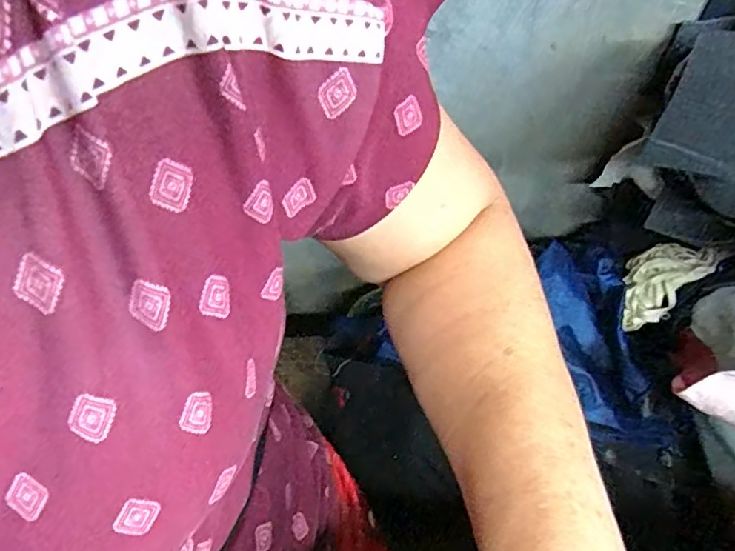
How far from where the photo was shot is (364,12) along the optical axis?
17.7cm

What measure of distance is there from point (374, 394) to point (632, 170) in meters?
0.299

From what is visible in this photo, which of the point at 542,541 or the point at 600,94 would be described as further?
the point at 600,94

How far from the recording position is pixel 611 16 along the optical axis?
1.486 ft

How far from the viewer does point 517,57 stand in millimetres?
483

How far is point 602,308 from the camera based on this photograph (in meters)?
0.445

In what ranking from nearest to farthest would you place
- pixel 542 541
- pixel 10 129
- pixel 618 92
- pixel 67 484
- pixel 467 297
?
1. pixel 10 129
2. pixel 67 484
3. pixel 542 541
4. pixel 467 297
5. pixel 618 92

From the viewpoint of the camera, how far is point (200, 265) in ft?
0.589

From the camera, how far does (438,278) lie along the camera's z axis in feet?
0.904

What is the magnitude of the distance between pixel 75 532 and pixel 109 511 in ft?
0.046

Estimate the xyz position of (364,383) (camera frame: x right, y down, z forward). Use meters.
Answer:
(-0.003, 0.096, 0.494)

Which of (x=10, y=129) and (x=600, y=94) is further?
(x=600, y=94)

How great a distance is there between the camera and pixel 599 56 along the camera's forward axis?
0.475 metres

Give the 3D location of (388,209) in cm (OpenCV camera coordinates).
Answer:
(0.9, -2.8, 23.5)

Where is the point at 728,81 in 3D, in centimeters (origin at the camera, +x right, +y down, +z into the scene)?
(24.4, -13.1, 38.9)

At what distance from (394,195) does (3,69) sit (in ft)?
0.466

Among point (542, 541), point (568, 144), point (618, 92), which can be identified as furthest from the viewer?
point (568, 144)

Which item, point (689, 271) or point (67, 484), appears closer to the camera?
point (67, 484)

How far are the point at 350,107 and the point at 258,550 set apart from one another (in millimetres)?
258

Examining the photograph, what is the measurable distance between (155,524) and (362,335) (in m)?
0.360

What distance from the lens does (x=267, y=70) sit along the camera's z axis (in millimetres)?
166

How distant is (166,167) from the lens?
0.519 feet

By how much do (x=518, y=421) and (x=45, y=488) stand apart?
172 millimetres
